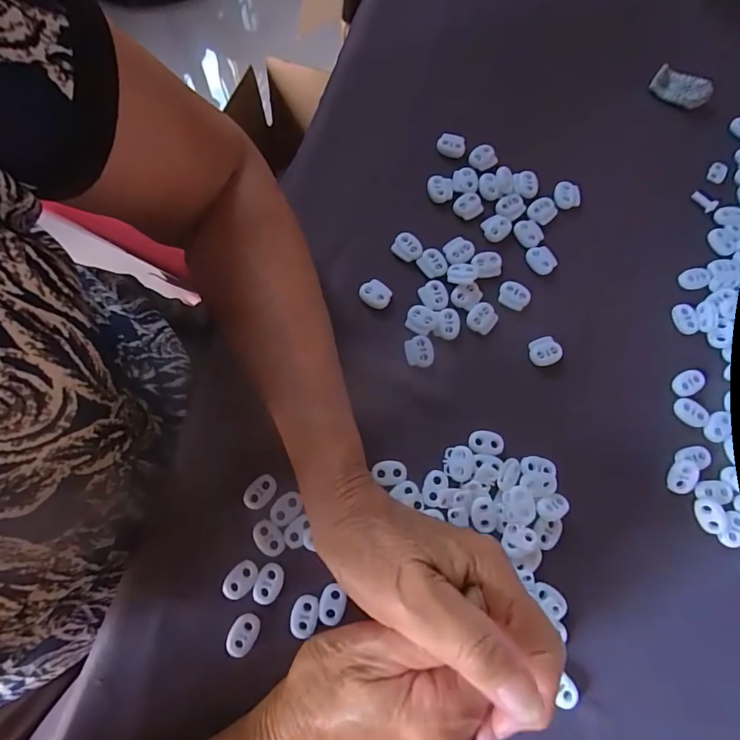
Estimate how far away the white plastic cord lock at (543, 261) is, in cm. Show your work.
Edges: (525, 260), (557, 260)
Actual size ≈ 2.3 cm
Apparent size = 557 - 525 = 32 px
Focal length ≈ 450 px
Depth = focal length · actual size / apparent size = 450 · 2.3 / 32 = 32.3 cm
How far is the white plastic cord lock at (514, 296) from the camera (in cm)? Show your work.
Edges: (498, 296), (531, 296)
Actual size ≈ 2.4 cm
Apparent size = 531 - 498 = 33 px
Depth = focal length · actual size / apparent size = 450 · 2.4 / 33 = 32.7 cm
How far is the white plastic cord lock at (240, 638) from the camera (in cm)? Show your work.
Edges: (254, 614), (232, 657)
Actual size ≈ 2.8 cm
Apparent size = √((254 - 232)² + (657 - 614)²) = 48 px
Depth = focal length · actual size / apparent size = 450 · 2.8 / 48 = 26.2 cm
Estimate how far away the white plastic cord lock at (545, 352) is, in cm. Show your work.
Edges: (528, 352), (563, 352)
Actual size ≈ 2.4 cm
Apparent size = 563 - 528 = 35 px
Depth = focal length · actual size / apparent size = 450 · 2.4 / 35 = 30.9 cm
